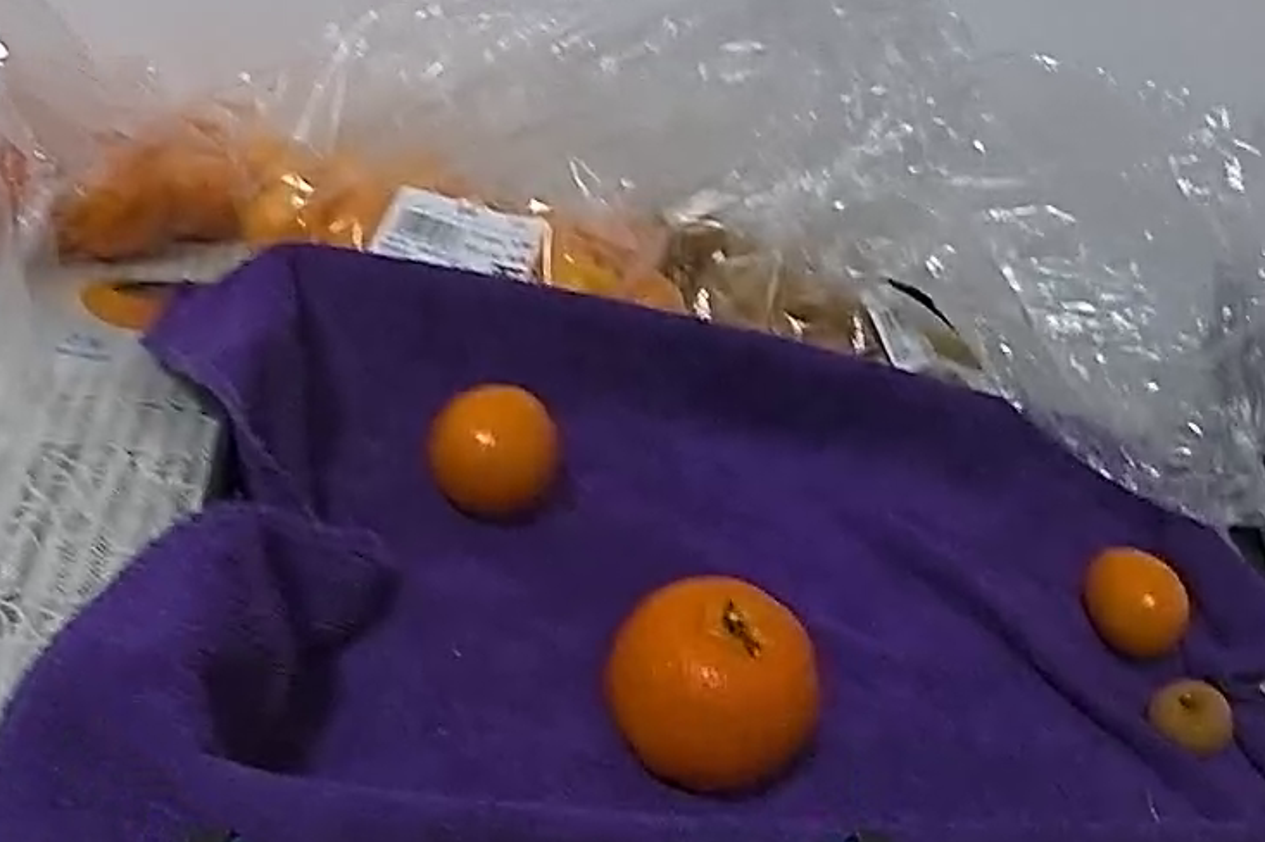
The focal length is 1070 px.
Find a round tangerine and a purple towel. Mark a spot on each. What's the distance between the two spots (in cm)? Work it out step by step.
Round tangerine: pixel (710, 682), depth ≈ 19.3 cm
Purple towel: pixel (346, 673), depth ≈ 20.9 cm
Difference across the image ≈ 7.0 cm
Depth difference = 20.9 − 19.3 = 1.6 cm
Total distance = √(difference across the image² + depth difference²) = √(7.0² + 1.6²) = 7.2 cm
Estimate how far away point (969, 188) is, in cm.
38.6
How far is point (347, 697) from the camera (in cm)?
20.5
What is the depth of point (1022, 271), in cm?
38.7
